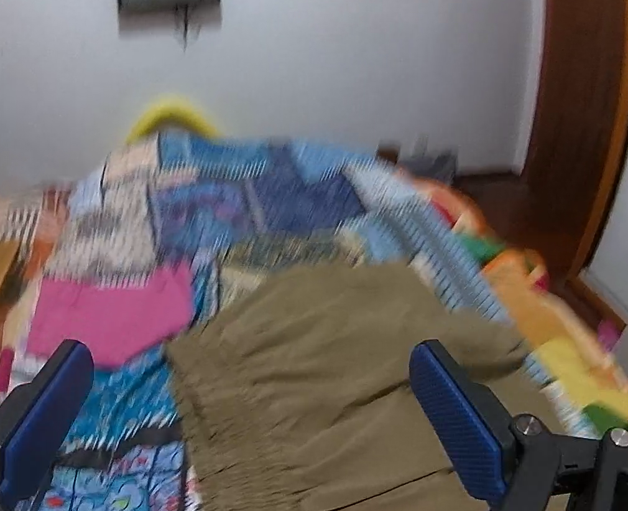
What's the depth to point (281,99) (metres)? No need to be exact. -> 1.6 m
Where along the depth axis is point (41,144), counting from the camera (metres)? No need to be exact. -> 1.2 m
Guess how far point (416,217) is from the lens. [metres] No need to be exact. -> 0.7 m
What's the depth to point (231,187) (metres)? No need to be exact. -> 0.7 m
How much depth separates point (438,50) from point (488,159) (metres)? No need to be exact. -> 0.5 m
